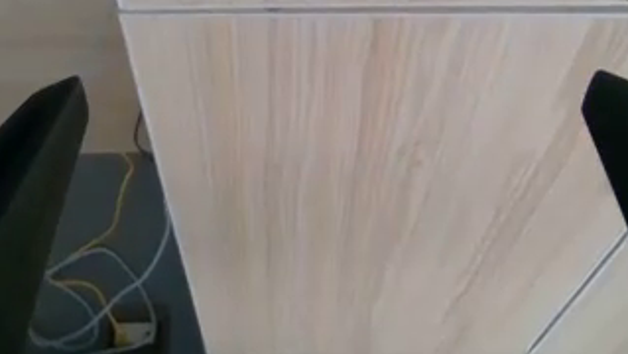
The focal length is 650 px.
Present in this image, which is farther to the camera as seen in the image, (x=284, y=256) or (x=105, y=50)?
(x=105, y=50)

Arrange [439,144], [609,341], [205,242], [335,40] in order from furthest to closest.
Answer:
1. [609,341]
2. [205,242]
3. [439,144]
4. [335,40]

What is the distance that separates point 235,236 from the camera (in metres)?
0.660

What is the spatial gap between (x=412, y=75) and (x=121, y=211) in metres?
0.974

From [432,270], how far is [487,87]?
34.3 centimetres

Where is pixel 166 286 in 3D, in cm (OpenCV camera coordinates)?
(-28.0, 20.6, 124.0)

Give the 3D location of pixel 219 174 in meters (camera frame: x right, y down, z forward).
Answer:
(-0.080, -0.003, 0.551)

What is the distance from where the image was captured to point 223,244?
0.672 m

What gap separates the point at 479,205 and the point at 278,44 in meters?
0.308

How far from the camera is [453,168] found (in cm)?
57.2

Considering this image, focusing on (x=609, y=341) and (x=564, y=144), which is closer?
(x=564, y=144)

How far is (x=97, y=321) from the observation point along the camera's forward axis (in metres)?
1.195

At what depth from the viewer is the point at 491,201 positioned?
0.629 meters

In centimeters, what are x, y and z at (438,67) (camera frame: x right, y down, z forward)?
(8.7, -7.7, 45.1)

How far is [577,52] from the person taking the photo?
45.0 centimetres

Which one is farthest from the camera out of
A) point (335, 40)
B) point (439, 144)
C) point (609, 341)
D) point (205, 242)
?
point (609, 341)

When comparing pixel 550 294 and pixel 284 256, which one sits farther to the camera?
pixel 550 294

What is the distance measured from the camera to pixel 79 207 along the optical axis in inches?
51.23

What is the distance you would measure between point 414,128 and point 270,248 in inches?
9.56

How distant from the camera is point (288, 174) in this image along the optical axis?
0.558 m

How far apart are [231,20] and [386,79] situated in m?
0.124

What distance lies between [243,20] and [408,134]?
18.4cm

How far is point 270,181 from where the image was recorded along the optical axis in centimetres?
56.9
